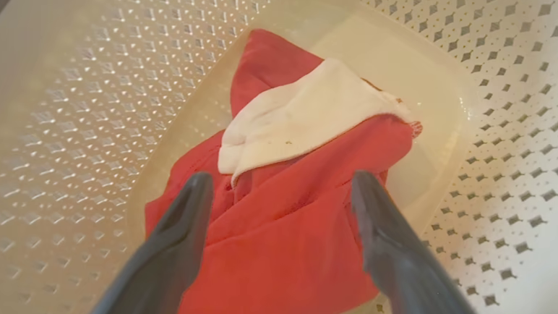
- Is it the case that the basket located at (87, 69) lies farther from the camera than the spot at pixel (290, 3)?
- No
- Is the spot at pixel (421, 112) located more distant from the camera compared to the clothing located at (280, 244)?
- Yes
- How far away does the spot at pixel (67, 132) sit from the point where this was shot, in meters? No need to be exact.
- Its depth is about 0.18 m.
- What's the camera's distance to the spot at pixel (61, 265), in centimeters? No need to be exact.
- That's 19 cm.
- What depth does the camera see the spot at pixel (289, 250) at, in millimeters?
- About 177 mm.
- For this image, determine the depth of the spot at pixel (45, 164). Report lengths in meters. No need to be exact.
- Depth: 0.18 m.
